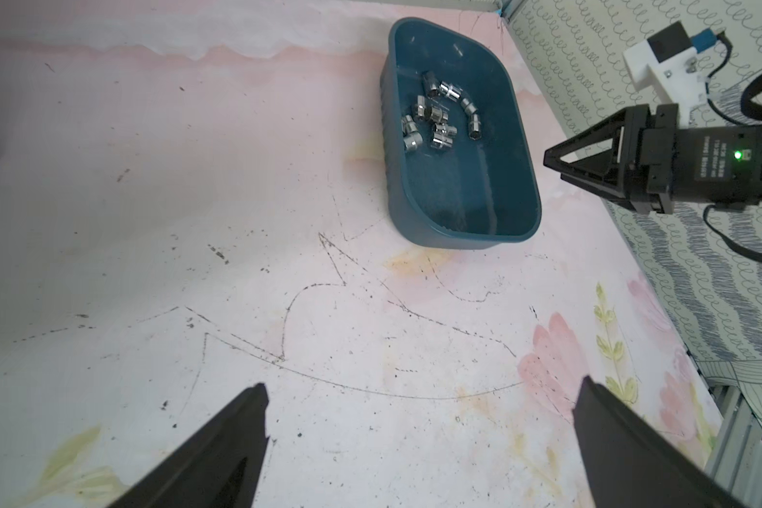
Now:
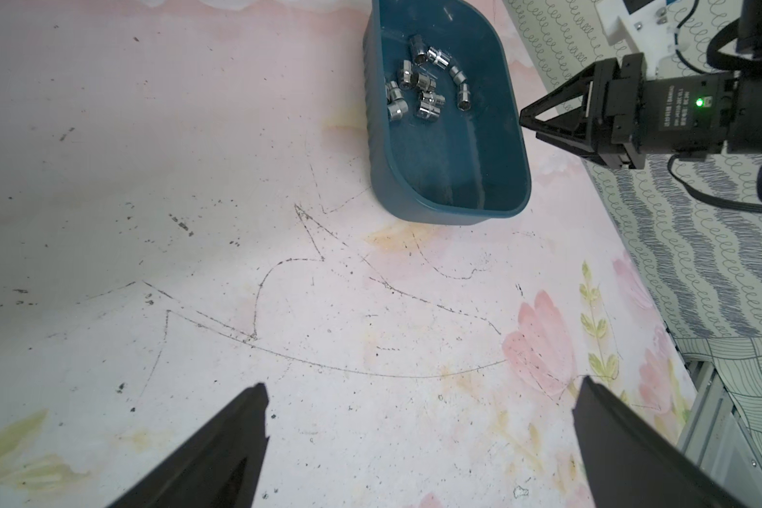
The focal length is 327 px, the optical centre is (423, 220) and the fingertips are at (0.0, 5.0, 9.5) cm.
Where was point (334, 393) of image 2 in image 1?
[356, 413]
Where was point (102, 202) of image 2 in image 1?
[151, 234]
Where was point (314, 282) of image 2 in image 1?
[337, 305]
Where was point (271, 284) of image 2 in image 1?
[297, 308]
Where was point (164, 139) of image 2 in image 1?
[204, 176]
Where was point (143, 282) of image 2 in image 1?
[185, 307]
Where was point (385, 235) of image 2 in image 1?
[402, 260]
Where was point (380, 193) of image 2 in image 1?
[397, 220]
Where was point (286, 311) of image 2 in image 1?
[311, 334]
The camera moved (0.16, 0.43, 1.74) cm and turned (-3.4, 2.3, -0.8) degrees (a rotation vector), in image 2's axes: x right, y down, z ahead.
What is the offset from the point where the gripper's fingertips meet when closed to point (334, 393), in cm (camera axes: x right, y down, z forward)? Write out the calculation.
Match in image 1: (356, 413)
Lens distortion: small
With the camera's turn undone = (356, 413) rotated by (3.4, -2.3, 0.8) degrees = (342, 388)
Shift in x = 342 - 334 = 8 px, too small to triangulate
Depth by eye ~ 24.7 cm
Right of the camera ~ -6.7 cm
Down from the camera ~ 12.3 cm
From the fingertips = (right, down, depth) - fingertips = (-6.7, 12.3, 24.7) - (0.0, 5.0, 9.5) = (-6.7, 7.3, 15.2) cm
If I closed now, would that point be between the fingertips? no
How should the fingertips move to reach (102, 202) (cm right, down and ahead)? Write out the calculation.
Match in image 1: (151, 234)
Lens distortion: small
With the camera's turn undone = (151, 234) rotated by (3.4, -2.3, 0.8) degrees = (128, 211)
Shift in x = 128 - 102 = 26 px
Pixels from centre = 128 - 423 = -295 px
Depth = (focal length * move right - pixels from centre * move ahead) / shift = (327 * 0.16 - (-295) * 1.74) / 26 = (52.32 - (-513.3)) / 26 = 565.62 / 26 = 21.8 cm
Right of the camera = (x - centre x) * depth / focal length = (102 - 423) * 21.8 / 327 = -21.4 cm
Down from the camera = (y - centre y) * depth / focal length = (202 - 220) * 21.8 / 327 = -1.2 cm
From the fingertips = (right, down, depth) - fingertips = (-21.4, -1.2, 21.8) - (0.0, 5.0, 9.5) = (-21.4, -6.2, 12.3) cm
If I closed now, would that point be between the fingertips? no
